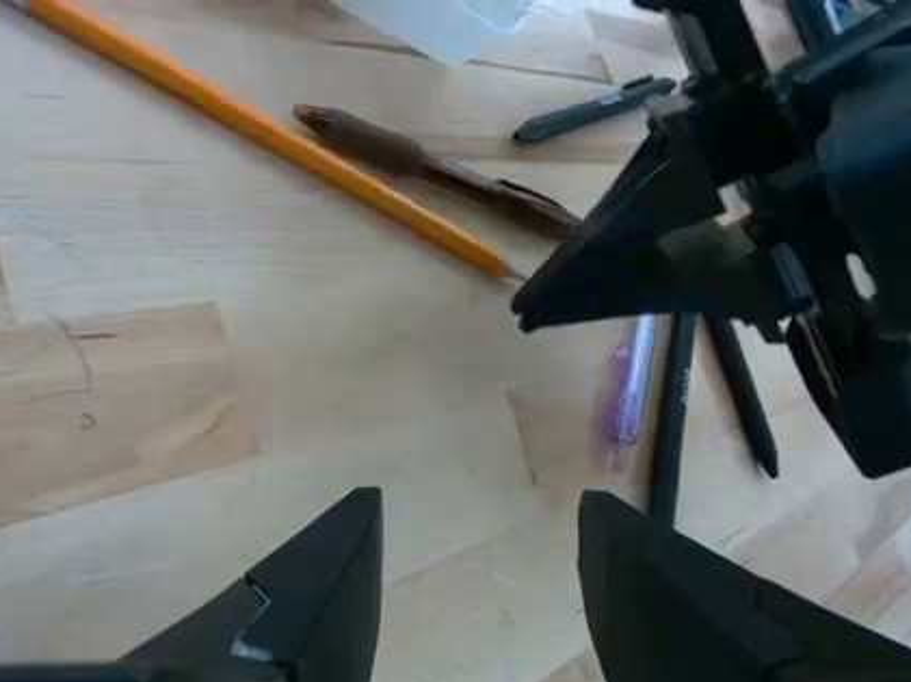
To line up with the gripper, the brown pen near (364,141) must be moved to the right in this image.
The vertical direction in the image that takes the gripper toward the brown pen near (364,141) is up.
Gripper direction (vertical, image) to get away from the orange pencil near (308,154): down.
